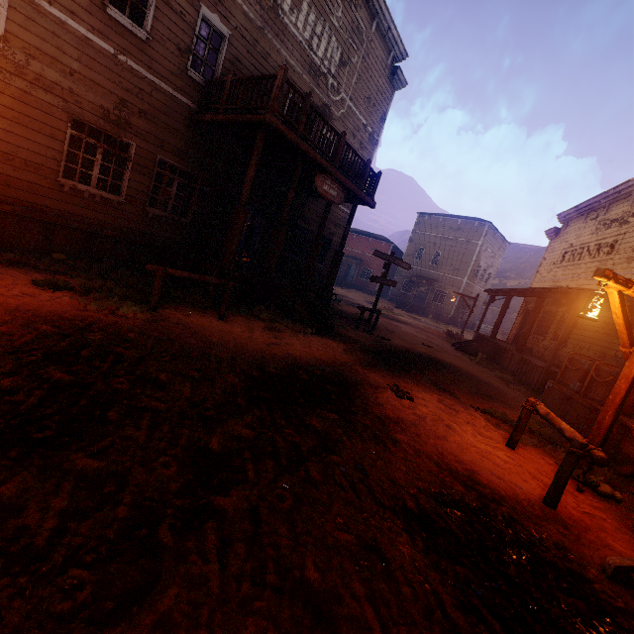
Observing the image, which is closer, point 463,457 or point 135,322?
point 463,457

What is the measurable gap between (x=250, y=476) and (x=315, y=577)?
939mm

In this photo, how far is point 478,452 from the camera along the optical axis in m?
4.81

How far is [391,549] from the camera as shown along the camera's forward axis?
248 cm

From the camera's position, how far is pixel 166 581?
5.79 ft

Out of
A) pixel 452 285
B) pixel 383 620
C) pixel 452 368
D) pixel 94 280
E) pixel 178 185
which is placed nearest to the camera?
pixel 383 620

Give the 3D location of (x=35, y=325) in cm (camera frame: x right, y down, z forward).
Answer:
(-373, 11, 419)

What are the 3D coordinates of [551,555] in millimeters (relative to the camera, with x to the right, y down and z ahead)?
(2204, 2241, 2982)

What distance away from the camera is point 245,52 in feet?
31.6

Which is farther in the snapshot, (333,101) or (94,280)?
(333,101)

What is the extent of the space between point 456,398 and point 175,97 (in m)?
10.6

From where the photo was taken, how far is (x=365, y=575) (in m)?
2.19

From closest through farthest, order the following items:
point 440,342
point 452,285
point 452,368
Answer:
1. point 452,368
2. point 440,342
3. point 452,285

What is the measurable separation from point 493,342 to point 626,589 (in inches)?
594

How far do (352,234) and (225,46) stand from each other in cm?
3277

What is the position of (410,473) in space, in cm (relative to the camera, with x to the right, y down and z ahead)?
(107, 178, 362)

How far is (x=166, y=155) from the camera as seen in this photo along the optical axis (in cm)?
893

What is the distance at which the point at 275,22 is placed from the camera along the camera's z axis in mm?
10070

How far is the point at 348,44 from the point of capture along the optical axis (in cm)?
1278

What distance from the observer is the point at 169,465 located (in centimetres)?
259

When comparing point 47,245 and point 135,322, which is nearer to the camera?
point 135,322

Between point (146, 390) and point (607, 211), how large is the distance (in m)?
19.0

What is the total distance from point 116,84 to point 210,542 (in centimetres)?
976
